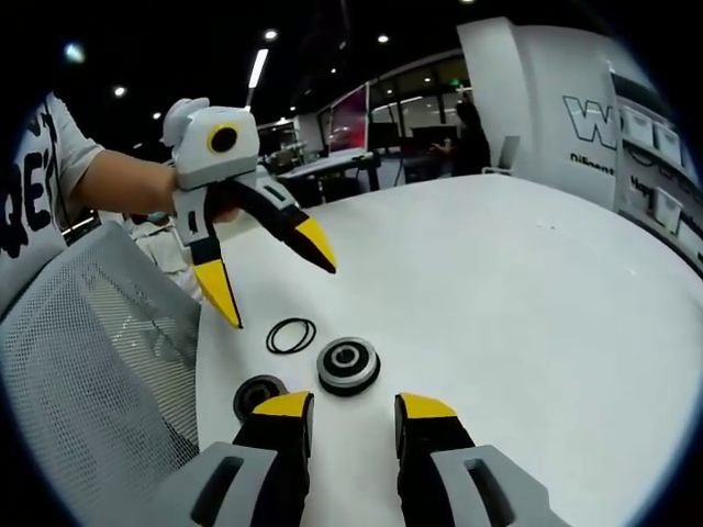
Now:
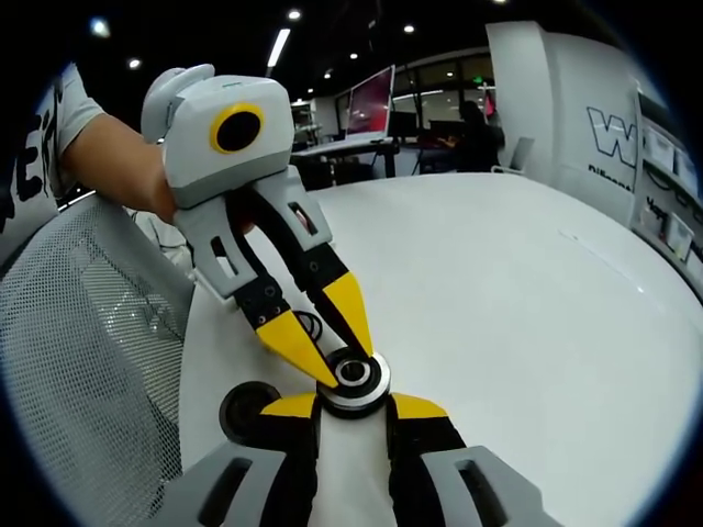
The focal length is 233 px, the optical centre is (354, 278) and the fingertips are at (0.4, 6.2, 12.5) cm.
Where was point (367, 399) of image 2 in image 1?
[357, 377]
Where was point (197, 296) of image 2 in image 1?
[204, 313]
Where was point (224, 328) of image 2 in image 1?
[232, 338]
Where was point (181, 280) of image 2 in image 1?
[187, 301]
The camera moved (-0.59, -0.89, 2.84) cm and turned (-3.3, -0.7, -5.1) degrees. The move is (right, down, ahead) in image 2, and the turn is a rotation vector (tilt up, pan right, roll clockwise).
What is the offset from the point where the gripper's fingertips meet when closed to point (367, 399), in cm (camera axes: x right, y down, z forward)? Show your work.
Same point in image 1: (357, 377)
Lens distortion: too large to triangulate
Depth by eye ≈ 11.0 cm
Right of the camera ≈ 0.7 cm
Down from the camera ≈ 6.3 cm
Offset = (right, down, depth) - fingertips = (0.7, 6.3, 11.0) - (0.4, 6.2, 12.5) = (0.3, 0.1, -1.5) cm
Between the fingers? yes
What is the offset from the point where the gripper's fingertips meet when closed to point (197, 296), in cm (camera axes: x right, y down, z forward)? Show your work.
Same point in image 1: (204, 313)
Lens distortion: too large to triangulate
Depth by eye ≈ 22.2 cm
Right of the camera ≈ -17.9 cm
Down from the camera ≈ 2.1 cm
Offset = (right, down, depth) - fingertips = (-17.9, 2.1, 22.2) - (0.4, 6.2, 12.5) = (-18.3, -4.1, 9.7) cm
Between the fingers? no
